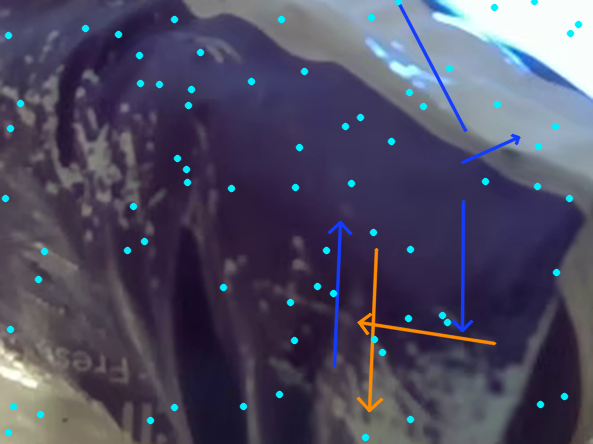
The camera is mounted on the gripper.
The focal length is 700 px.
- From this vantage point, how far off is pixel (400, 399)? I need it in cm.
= 6.5
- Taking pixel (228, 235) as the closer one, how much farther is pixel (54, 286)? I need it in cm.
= 2.3
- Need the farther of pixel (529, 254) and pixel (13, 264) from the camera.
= pixel (13, 264)
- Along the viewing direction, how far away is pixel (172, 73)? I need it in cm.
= 8.3
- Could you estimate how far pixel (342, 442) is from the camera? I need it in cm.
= 6.7
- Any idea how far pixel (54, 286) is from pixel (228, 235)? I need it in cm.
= 3.6
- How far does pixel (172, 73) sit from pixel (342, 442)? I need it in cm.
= 4.6
